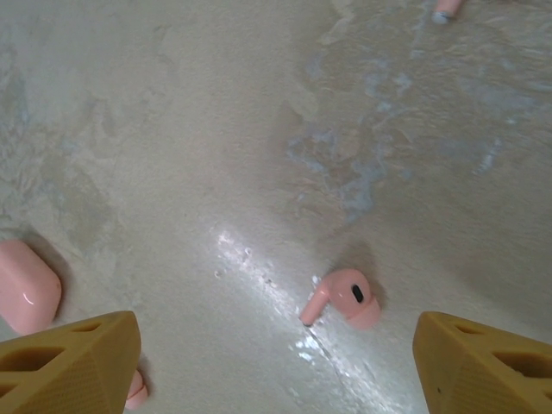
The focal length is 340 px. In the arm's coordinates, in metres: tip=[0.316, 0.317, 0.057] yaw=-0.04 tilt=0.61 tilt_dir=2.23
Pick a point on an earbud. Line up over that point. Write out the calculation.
Earbud: at (345, 300)
Where the gripper would land: (320, 291)
Gap right in the picture ≈ 0.011 m
Gap up in the picture ≈ -0.001 m
Picture right, in the arm's axes = (cos(yaw), sin(yaw)) = (cos(-0.04), sin(-0.04)) = (0.999, -0.040)
Picture up, in the arm's axes = (-sin(yaw), cos(yaw)) = (0.040, 0.999)
Move = gap right × picture right + gap up × picture up = 0.011 × (0.999, -0.040) + (-0.001) × (0.040, 0.999) = (0.011, -0.001) m
New position = tip + move = (0.316, 0.317) + (0.011, -0.001) = (0.327, 0.316) m
Length of the move = √(0.011² + (-0.001)²) = 0.011 m
Lined up before moving (within 0.02 m)? 0.011 < 0.02, so yes
